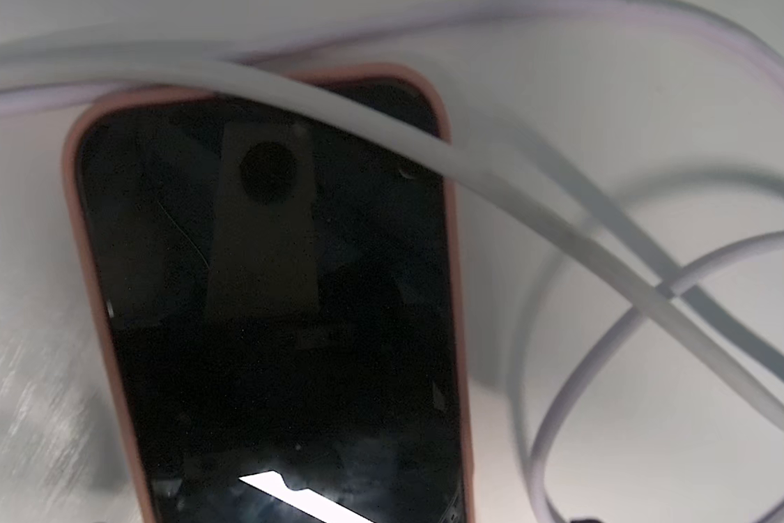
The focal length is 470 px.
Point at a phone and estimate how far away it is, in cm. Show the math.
Position in the image: (267, 238)
Opposite edges: (111, 384), (462, 358)
Size in the image = √((462 − 111)² + (384 − 358)²) = 352 px
True size ≈ 7.9 cm
Depth = focal length × true size ÷ size in the image = 470 × 7.9 ÷ 352 = 10.5 cm
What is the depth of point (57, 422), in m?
0.101
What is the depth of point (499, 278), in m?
0.114
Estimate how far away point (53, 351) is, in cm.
9.8
